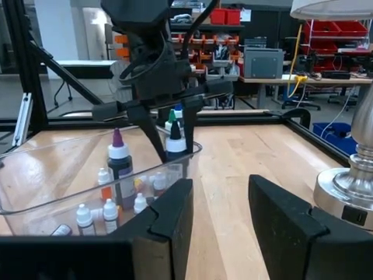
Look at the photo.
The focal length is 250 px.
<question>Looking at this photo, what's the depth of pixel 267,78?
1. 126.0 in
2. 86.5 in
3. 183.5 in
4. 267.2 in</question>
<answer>2.</answer>
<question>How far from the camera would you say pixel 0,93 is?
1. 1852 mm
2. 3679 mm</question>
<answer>2.</answer>
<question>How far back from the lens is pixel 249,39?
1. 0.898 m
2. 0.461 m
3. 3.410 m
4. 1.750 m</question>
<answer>3.</answer>
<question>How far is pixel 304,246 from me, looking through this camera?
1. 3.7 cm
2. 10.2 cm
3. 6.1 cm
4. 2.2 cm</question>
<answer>3.</answer>
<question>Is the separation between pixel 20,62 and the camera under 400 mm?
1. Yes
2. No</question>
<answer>2.</answer>
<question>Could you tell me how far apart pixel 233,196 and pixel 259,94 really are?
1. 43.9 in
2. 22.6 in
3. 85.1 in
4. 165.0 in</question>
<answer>3.</answer>
